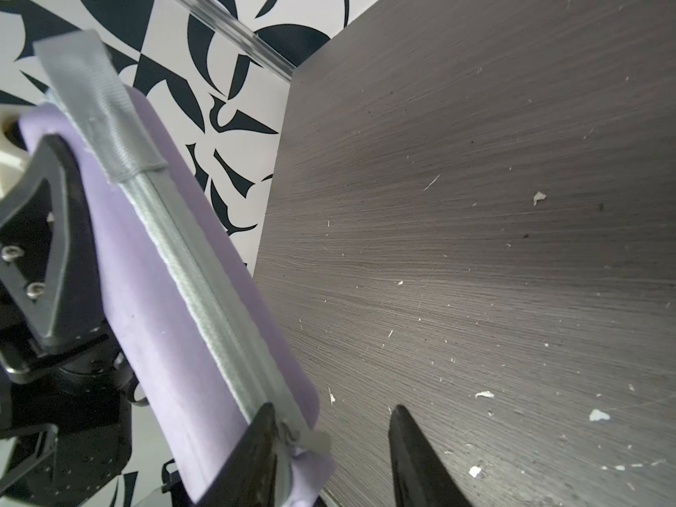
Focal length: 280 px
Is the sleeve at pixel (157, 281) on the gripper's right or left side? left
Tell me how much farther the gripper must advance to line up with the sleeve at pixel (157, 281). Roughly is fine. 0.02 metres
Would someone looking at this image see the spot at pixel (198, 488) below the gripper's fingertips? yes
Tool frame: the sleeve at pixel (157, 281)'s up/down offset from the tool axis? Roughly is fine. 0.04 metres up
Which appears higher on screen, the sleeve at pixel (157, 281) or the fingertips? the sleeve at pixel (157, 281)
